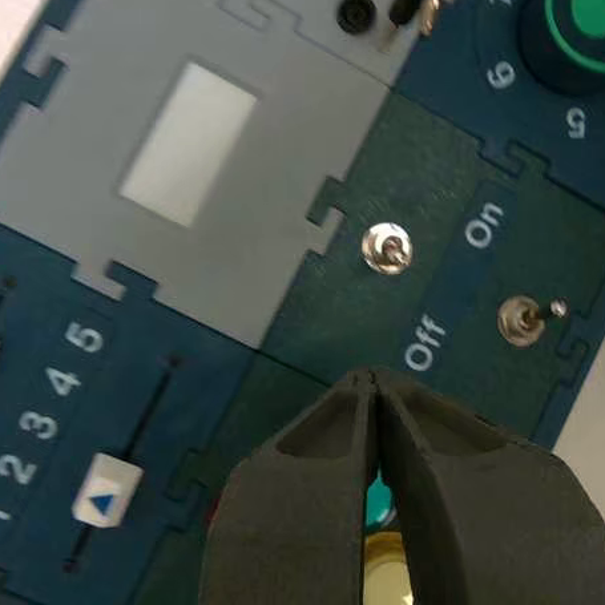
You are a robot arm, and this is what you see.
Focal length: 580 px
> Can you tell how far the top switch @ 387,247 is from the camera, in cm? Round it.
19
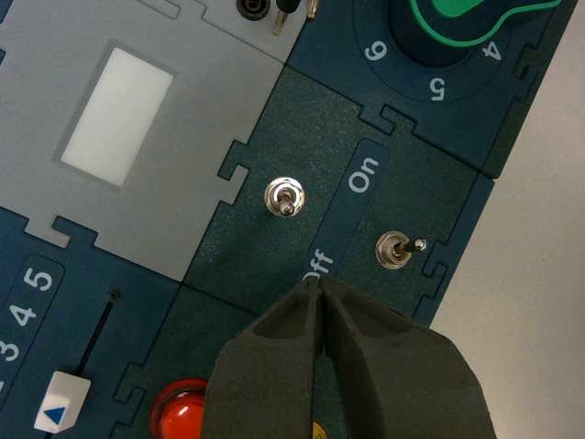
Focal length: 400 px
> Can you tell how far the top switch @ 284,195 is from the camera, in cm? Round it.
17
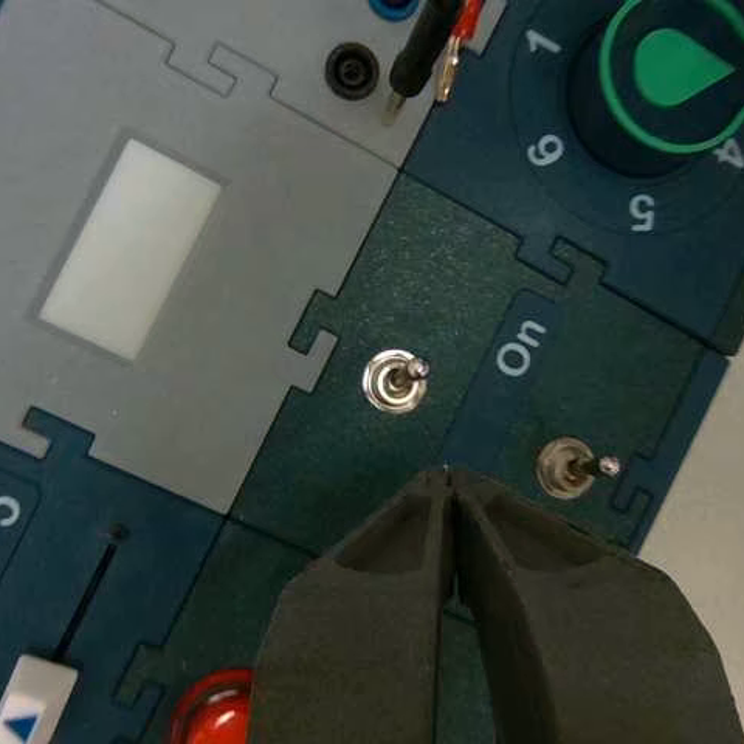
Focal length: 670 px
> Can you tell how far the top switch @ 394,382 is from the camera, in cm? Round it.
18
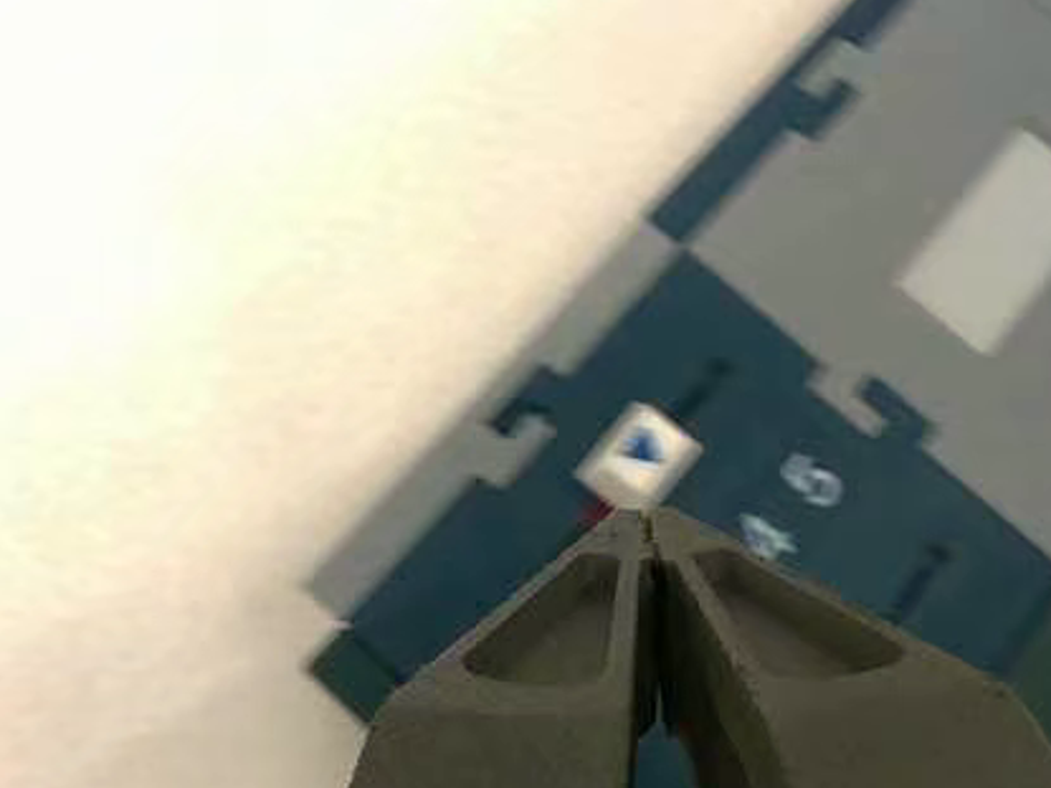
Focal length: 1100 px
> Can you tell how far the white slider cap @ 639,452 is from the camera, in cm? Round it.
20
